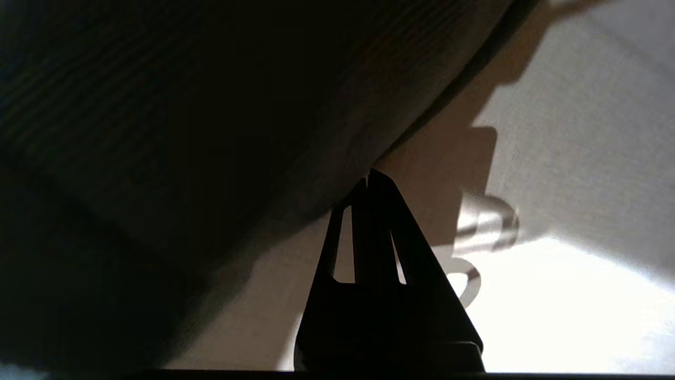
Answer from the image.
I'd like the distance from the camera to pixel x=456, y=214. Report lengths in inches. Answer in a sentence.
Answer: Pixel x=456, y=214 lies at roughly 5.0 inches from the camera.
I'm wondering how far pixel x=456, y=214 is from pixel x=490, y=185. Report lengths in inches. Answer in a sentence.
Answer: A straight line from pixel x=490, y=185 to pixel x=456, y=214 would be 0.6 inches long.
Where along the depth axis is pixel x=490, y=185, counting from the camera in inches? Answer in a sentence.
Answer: The distance from the camera to pixel x=490, y=185 is 4.7 inches.
